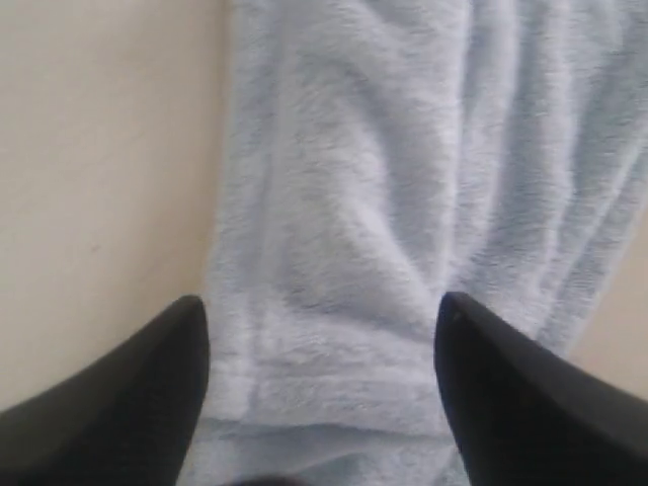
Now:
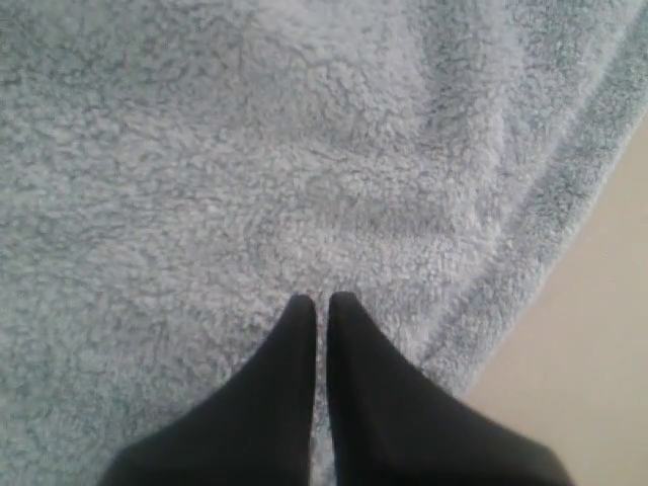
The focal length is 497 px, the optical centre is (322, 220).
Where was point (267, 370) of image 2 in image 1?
on the gripper
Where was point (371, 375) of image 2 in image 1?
on the gripper
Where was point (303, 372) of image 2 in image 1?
on the gripper
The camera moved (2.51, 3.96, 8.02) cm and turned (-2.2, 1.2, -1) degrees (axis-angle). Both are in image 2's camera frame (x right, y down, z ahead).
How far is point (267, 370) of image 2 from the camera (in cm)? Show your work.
Match in image 1: it moves with the camera, so can't triangulate
Depth by eye: about 8.1 cm
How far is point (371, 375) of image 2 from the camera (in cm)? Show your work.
Match in image 1: it moves with the camera, so can't triangulate
Depth by eye: about 7.9 cm
